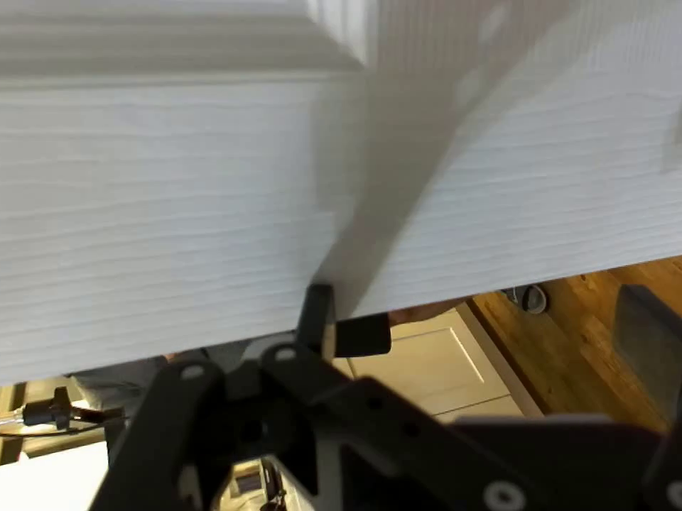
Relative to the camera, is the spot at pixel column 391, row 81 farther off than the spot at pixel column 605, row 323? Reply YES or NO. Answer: NO.
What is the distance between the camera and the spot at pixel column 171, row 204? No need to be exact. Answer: 131 millimeters.
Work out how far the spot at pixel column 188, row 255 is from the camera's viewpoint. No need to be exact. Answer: 140 millimeters.
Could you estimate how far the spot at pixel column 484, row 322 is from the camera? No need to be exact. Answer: 2178 millimeters.
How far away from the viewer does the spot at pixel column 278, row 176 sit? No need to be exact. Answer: 134 millimeters.
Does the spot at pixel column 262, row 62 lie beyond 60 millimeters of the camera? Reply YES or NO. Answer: YES.
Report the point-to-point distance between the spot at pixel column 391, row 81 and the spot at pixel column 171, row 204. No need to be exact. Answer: 62 millimeters.
